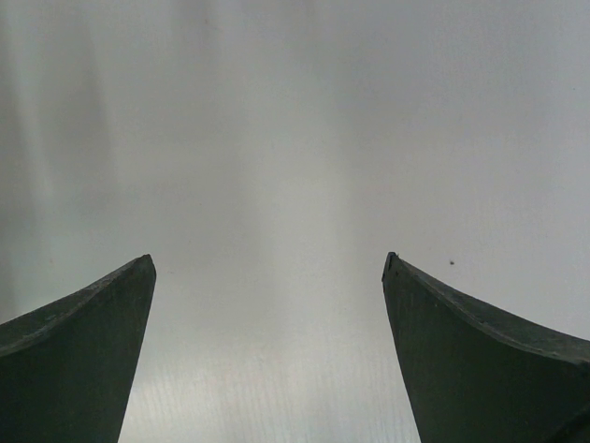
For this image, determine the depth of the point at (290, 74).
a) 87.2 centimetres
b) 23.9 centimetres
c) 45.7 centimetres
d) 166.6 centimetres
b
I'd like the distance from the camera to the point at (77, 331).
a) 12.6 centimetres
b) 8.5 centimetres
b
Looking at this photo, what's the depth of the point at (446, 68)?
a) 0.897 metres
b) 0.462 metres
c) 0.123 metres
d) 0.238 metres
d
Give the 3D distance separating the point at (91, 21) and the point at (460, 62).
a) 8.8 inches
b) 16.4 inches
a
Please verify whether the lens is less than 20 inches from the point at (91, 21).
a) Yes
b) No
a
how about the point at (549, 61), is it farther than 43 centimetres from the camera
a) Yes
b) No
b
